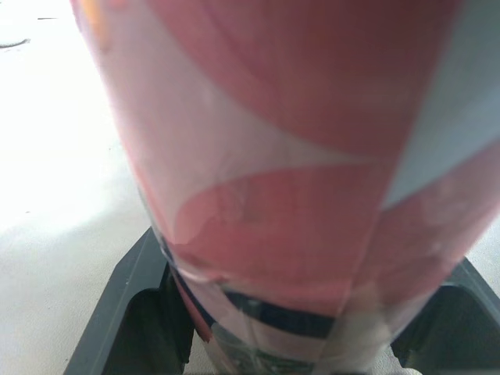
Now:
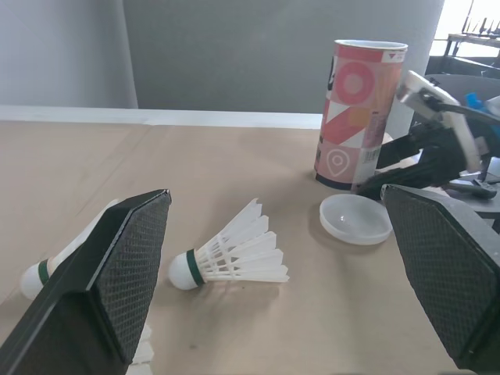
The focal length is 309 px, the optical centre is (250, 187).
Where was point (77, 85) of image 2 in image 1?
out of view
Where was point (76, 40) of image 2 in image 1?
out of view
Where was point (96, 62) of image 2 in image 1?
out of view
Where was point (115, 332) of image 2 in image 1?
on the gripper
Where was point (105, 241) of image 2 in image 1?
on the gripper
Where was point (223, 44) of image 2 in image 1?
out of view
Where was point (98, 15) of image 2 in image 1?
out of view
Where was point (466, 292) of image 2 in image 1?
on the gripper
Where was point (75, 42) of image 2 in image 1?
out of view
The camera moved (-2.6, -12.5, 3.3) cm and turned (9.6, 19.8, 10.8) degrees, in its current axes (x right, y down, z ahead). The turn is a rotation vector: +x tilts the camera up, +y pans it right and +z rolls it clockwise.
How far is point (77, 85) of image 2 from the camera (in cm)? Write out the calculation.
Same point in image 1: out of view, so can't triangulate
Depth by eye ~ 88.7 cm
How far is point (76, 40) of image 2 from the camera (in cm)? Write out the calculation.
Same point in image 1: out of view, so can't triangulate
Depth by eye ~ 87.0 cm
